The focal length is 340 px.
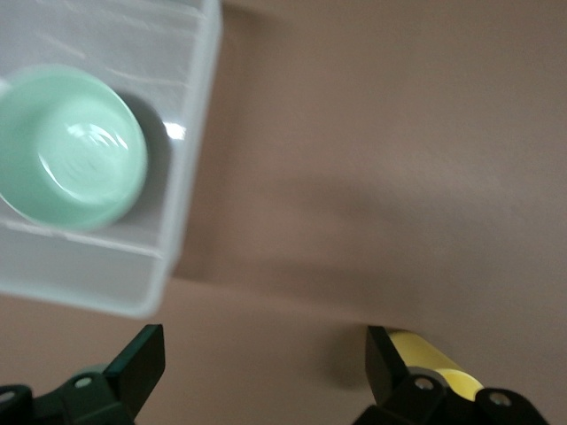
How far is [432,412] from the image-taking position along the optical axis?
92 mm

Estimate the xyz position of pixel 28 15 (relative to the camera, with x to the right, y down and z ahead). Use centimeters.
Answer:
(-21.2, -16.5, 28.1)

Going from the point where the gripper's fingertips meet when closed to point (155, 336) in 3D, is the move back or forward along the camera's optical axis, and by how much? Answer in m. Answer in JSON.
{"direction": "back", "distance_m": 0.023}

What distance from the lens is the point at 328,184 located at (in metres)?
0.323

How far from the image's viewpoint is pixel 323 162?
1.049 ft

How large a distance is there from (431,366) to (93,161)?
0.344 metres

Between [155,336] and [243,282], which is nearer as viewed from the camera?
[155,336]

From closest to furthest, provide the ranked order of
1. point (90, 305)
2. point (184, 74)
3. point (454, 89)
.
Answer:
point (90, 305) → point (184, 74) → point (454, 89)

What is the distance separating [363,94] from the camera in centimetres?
31.3

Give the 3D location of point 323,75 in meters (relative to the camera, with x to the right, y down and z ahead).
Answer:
(0.034, -0.126, 0.307)

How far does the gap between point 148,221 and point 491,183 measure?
332mm

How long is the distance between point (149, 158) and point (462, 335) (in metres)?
0.361

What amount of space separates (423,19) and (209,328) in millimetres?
351

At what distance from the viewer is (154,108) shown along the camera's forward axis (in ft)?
0.984

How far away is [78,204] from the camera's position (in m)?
0.306

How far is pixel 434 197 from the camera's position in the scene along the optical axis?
33.3 cm

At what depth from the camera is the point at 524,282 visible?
356 millimetres

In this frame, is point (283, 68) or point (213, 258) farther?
point (213, 258)

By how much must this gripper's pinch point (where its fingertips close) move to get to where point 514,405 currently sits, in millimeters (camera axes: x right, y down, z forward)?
(72, -11, -72)

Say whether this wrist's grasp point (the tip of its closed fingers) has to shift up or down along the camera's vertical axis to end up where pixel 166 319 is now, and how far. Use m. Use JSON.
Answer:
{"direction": "down", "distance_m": 0.038}

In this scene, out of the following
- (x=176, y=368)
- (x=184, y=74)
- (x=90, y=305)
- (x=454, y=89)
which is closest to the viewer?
(x=90, y=305)

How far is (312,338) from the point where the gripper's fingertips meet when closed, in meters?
0.196

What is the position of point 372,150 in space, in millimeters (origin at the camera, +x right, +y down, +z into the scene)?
(81, -62, 321)

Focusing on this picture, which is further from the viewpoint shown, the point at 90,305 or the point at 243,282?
the point at 243,282

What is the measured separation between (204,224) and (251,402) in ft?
0.630

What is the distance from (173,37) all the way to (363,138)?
0.619ft

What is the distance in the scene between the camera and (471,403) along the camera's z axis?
10.1 centimetres
